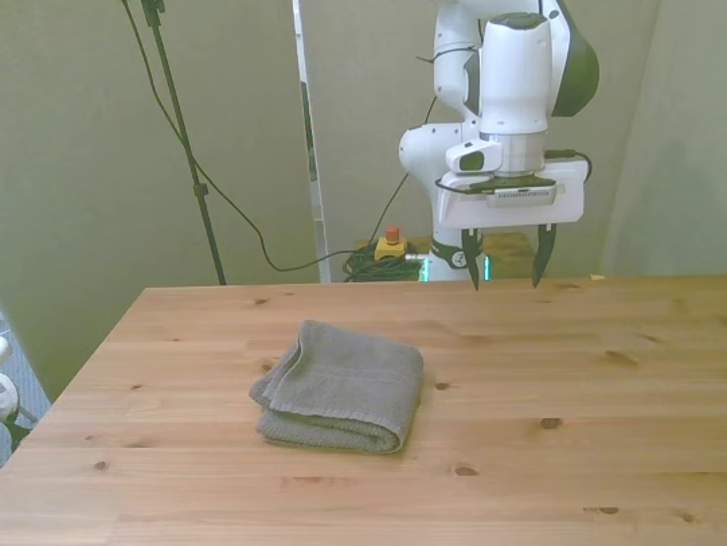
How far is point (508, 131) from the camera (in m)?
0.650
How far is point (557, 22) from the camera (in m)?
0.742
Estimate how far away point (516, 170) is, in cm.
66.8
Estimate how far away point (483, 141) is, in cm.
68.0
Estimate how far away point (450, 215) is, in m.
0.720
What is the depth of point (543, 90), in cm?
63.2
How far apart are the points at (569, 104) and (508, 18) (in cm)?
15.4
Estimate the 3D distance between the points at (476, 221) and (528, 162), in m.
0.102
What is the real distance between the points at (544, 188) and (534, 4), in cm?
29.2
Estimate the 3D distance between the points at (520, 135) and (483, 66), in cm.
9.5
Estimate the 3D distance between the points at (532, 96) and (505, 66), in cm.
4.7
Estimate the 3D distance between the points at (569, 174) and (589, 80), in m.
0.128
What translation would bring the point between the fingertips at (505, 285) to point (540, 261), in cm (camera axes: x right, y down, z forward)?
4.3, -3.3, -2.9
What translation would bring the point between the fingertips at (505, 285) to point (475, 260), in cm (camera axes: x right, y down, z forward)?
-5.2, -3.4, -3.1
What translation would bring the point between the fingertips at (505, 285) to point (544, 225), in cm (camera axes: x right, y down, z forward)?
4.1, -8.0, -5.4
